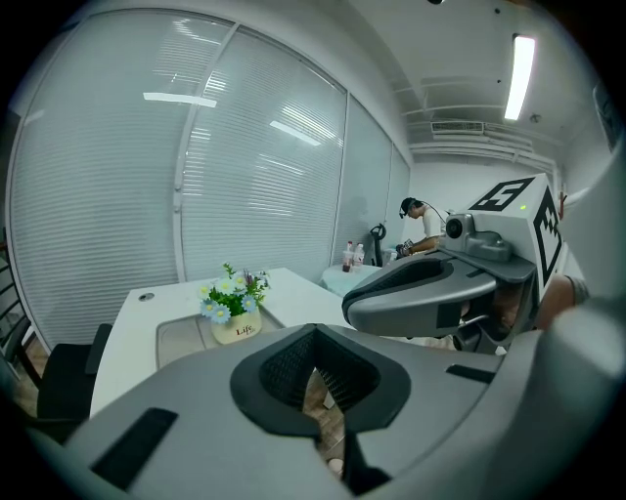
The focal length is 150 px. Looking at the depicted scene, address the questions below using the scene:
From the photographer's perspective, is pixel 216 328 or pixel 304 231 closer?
pixel 216 328

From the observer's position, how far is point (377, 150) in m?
1.514

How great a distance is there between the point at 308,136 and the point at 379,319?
1186 mm

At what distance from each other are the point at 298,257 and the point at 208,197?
70.3 centimetres

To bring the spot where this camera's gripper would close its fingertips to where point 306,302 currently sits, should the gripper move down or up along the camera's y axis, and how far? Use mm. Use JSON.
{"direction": "down", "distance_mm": 147}

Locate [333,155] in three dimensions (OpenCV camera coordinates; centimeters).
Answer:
(15.8, -78.2, 107.9)

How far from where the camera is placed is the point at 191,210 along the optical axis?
0.584 metres

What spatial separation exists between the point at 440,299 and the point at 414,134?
146.41 inches

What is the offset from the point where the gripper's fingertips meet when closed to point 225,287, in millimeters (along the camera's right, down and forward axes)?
(-170, 14, 134)

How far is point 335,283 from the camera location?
2.930ft

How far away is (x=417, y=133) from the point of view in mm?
2109

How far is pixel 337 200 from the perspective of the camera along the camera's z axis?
1.229 metres

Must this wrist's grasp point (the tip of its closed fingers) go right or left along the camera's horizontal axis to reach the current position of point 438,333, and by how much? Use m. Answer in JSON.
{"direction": "right", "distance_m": 0.071}

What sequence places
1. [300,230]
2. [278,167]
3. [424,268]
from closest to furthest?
[424,268] → [278,167] → [300,230]

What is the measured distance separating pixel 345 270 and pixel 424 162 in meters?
3.150

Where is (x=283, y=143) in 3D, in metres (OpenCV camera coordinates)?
(-0.192, -0.682, 0.798)

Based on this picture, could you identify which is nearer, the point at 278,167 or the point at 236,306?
the point at 236,306

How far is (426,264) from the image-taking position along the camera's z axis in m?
0.113

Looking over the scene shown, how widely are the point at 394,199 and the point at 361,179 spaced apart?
1.087m

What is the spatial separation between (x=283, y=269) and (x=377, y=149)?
1.758m

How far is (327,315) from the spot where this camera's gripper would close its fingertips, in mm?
417

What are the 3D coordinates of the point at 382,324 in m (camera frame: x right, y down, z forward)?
(0.045, 0.048, 0.085)

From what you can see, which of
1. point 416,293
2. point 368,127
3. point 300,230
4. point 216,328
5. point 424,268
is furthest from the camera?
point 368,127

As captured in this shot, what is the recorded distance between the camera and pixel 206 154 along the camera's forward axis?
21.90 inches

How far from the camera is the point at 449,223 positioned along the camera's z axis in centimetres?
10.4

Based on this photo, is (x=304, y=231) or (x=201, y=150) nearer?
(x=201, y=150)

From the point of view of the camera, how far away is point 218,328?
276 mm
